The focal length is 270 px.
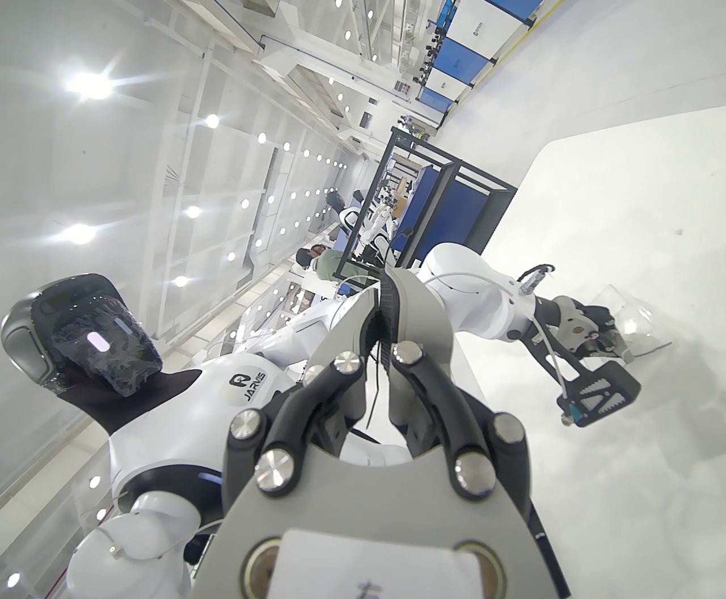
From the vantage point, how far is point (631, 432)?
0.290m

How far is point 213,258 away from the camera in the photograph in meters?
5.344

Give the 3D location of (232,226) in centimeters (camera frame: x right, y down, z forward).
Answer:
(-264.6, -131.9, 549.4)

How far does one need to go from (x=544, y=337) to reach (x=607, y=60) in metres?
2.431

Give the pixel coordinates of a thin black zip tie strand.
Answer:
(373,406)

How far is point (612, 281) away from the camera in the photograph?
391 millimetres

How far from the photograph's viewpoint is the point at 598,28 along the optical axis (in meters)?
1.738

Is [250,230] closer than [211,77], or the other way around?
[211,77]

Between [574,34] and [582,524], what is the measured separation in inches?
132.80

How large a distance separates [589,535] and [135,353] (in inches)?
27.74

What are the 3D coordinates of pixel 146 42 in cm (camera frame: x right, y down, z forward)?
(-242.6, -279.4, 271.3)

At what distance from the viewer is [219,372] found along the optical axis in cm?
50.2

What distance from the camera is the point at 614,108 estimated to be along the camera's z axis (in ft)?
4.559

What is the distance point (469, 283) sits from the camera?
0.282 metres

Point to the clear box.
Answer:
[631,316]

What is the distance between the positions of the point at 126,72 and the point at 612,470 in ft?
15.018

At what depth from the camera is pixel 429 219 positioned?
4.602 feet

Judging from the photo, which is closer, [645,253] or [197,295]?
[645,253]
